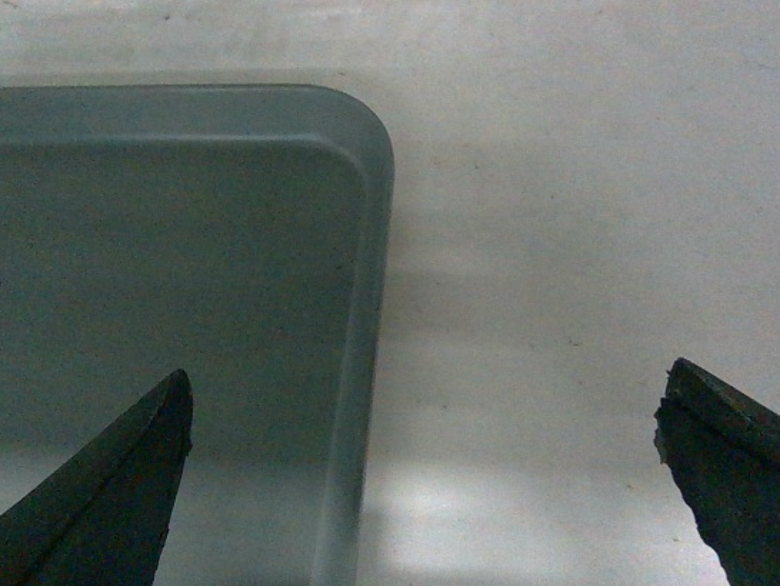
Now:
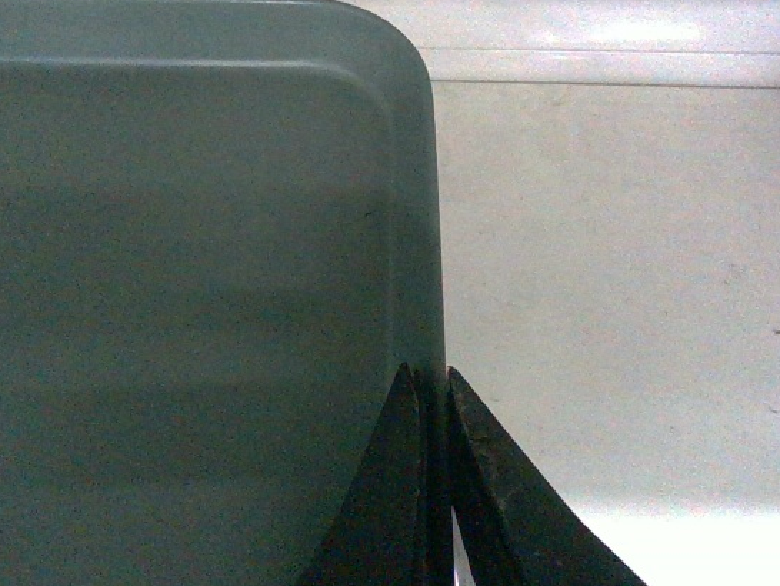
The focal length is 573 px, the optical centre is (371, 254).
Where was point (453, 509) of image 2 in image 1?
on the gripper
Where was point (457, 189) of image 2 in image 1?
[525, 75]
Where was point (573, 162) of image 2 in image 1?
[683, 37]
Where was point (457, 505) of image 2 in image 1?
on the gripper
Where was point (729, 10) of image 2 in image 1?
out of view
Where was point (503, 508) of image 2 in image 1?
on the gripper
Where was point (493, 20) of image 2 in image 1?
out of view
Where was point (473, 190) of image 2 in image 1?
[547, 76]
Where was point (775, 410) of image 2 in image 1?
out of view
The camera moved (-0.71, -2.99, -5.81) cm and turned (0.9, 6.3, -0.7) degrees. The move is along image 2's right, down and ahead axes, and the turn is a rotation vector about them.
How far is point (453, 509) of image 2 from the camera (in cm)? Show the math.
Same point in image 1: it moves with the camera, so can't triangulate
Depth ≈ 8.3 cm
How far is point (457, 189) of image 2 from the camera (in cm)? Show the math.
Same point in image 1: (525, 75)
Lens distortion: small
Without the rotation = (525, 75) rotated by (-0.9, -6.3, 0.7) degrees = (461, 90)
Parallax in y = 90 − 189 = -99 px
Pixels from centre = 90 − 254 = -164 px
Depth = (focal length × move down − pixels from centre × move ahead) / parallax = (573 × (-2.99) − (-164) × (-5.81)) / (-99) = (-1713.27 − 952.84) / (-99) = -2666.11 / (-99) = 26.9 cm
